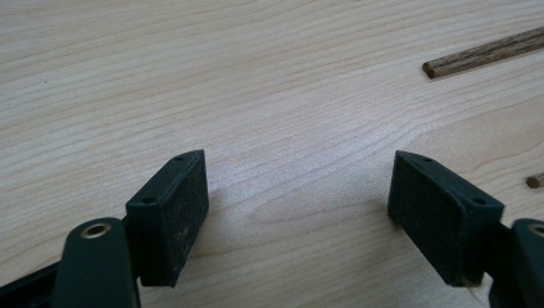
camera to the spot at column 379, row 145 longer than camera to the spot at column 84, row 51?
nope
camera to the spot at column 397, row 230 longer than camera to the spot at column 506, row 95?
nope
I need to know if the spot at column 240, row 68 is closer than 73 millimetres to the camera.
nope
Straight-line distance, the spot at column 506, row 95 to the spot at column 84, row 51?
about 214 millimetres
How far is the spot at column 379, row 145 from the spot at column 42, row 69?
about 166 millimetres
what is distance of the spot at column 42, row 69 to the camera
about 137 millimetres
